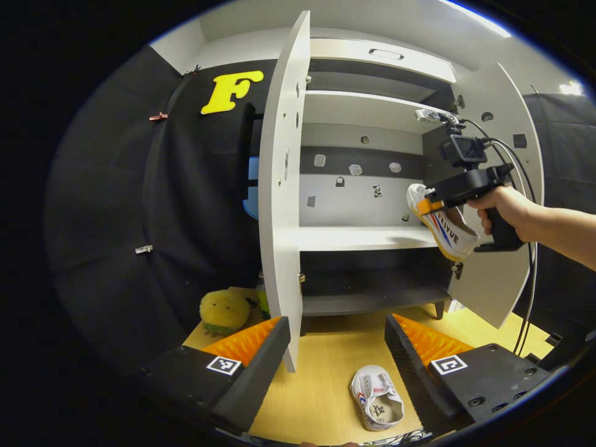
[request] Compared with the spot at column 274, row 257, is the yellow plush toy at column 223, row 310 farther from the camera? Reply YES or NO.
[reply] YES
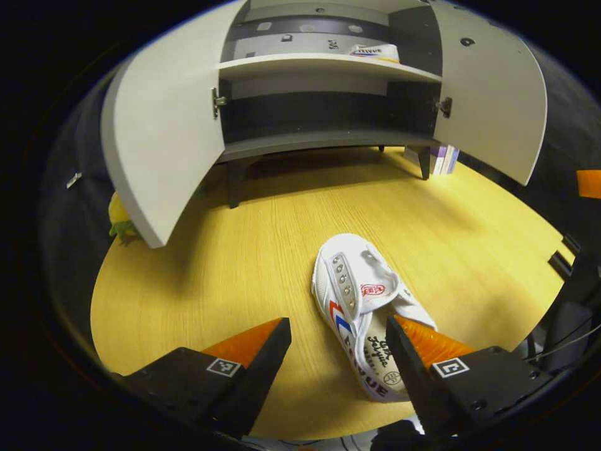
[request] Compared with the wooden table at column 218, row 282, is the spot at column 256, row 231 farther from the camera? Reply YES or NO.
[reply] YES
